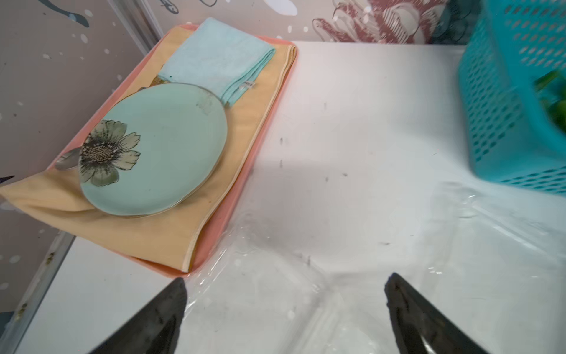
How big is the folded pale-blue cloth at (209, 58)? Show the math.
True span ≈ 14.9 cm
Endpoints: (180, 45), (256, 79)
Apparent span = sqrt((256 - 180)^2 + (79 - 45)^2) = 83 px
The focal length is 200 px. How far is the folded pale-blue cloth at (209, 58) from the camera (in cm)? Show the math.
Distance = focal length * true span / apparent span = 200 * 14.9 / 83 = 35.9 cm
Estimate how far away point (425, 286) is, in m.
0.198
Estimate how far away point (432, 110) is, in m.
0.290
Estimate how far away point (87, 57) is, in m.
0.322
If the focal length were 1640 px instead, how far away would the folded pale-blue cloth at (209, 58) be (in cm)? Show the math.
Distance = focal length * true span / apparent span = 1640 * 14.9 / 83 = 294.4 cm
